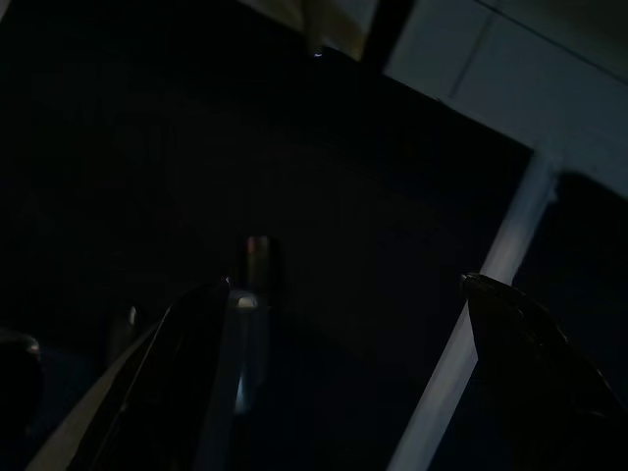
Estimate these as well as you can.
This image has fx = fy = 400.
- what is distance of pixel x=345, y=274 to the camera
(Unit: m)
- 0.660 m.
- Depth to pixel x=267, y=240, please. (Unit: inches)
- 24.9 in.
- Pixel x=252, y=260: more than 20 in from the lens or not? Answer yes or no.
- Yes.
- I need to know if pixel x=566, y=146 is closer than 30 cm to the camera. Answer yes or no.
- No.
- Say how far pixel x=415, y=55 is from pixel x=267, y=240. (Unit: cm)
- 41.9 cm.
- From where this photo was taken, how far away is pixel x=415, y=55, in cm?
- 69.9 cm.
